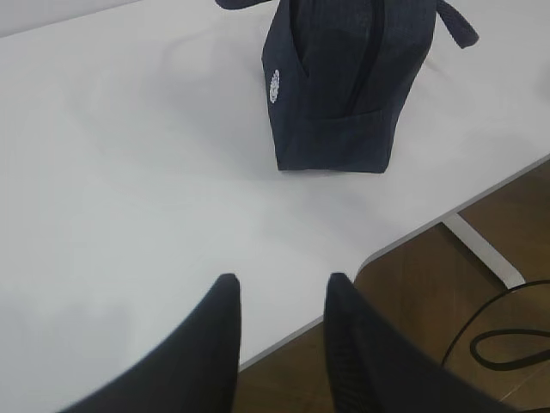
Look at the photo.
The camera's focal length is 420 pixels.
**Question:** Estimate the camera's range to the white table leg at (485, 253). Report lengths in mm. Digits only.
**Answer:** 1169

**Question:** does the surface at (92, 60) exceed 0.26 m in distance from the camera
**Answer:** Yep

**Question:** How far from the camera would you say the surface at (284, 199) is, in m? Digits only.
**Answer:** 0.44

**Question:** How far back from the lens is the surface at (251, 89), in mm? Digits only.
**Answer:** 552

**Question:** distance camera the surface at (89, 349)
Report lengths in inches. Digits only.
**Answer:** 14

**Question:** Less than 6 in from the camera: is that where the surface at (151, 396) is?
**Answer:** Yep

